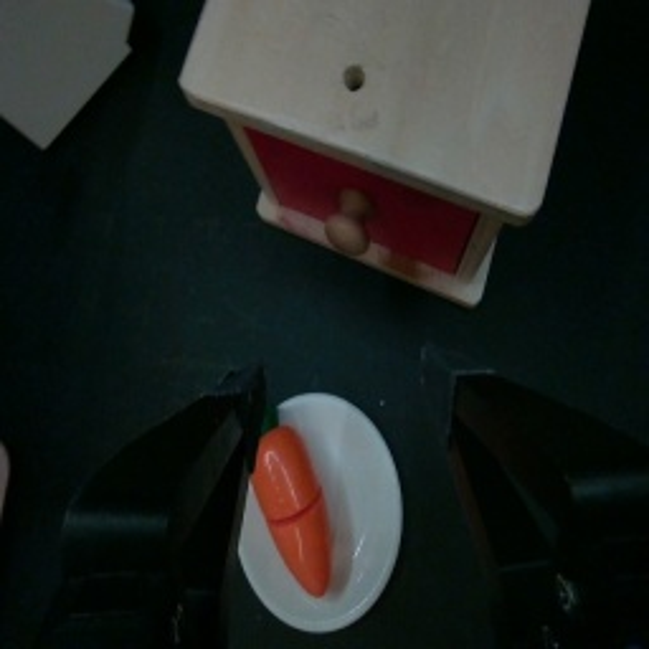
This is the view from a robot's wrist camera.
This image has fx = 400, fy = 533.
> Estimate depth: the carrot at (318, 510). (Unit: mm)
222 mm
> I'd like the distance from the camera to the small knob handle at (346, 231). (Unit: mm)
201 mm
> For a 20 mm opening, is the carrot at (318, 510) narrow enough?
no
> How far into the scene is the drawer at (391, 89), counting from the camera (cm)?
15.6 cm
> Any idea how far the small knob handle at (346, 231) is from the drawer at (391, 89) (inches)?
2.3 in
